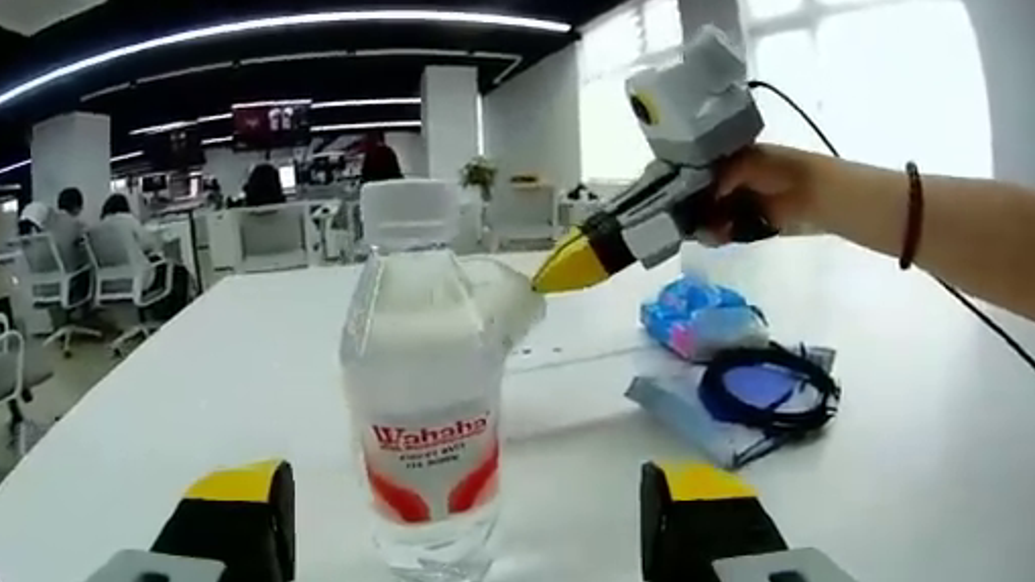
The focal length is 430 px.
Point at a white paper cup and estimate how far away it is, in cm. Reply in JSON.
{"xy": [503, 306], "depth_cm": 27.8}
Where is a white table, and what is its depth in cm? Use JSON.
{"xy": [141, 403], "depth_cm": 29.8}
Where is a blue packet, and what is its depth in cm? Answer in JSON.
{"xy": [700, 318], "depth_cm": 35.5}
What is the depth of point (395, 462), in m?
0.126
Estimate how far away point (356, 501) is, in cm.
22.1
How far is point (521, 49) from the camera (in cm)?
535.4
